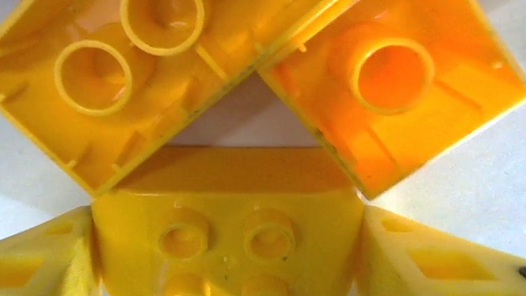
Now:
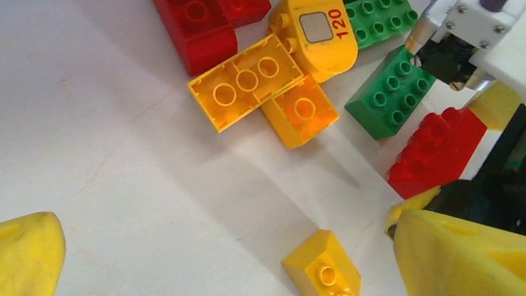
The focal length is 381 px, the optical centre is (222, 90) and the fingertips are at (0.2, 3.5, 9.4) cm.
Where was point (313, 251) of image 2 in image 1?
out of view
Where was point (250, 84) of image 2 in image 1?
[175, 26]
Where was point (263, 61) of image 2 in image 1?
out of view
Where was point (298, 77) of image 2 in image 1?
out of view
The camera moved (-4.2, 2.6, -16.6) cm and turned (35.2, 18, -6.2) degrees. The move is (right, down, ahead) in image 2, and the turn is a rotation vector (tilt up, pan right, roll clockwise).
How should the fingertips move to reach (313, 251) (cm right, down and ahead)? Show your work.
In image 1: out of view, so can't triangulate
Depth ≈ 20.0 cm
Right of the camera = (x - centre x) × depth / focal length = (313 - 222) × 20.0 / 381 = 4.8 cm
Down from the camera = (y - centre y) × depth / focal length = (251 - 90) × 20.0 / 381 = 8.5 cm
From the fingertips = (right, down, depth) - fingertips = (4.8, 8.5, 20.0) - (0.2, 3.5, 9.4) = (4.6, 5.0, 10.6) cm
Between the fingers? no
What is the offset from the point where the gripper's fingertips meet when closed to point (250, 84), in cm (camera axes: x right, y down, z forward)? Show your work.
In image 1: (175, 26)
Lens distortion: small
Without the rotation = (175, 26) rotated by (-35.2, -18, 6.2) degrees = (23, 267)
Parallax in x = 23 - 250 = -227 px
Pixels from centre = 23 - 222 = -199 px
Depth = (focal length × move right - pixels from centre × move ahead) / parallax = (381 × (-4.2) - (-199) × (-16.6)) / (-227) = (-1600.2 - 3303.4) / (-227) = -4903.6 / (-227) = 21.6 cm
Right of the camera = (x - centre x) × depth / focal length = (250 - 222) × 21.6 / 381 = 1.6 cm
Down from the camera = (y - centre y) × depth / focal length = (84 - 90) × 21.6 / 381 = -0.3 cm
From the fingertips = (right, down, depth) - fingertips = (1.6, -0.3, 21.6) - (0.2, 3.5, 9.4) = (1.4, -3.8, 12.2) cm
Between the fingers? no
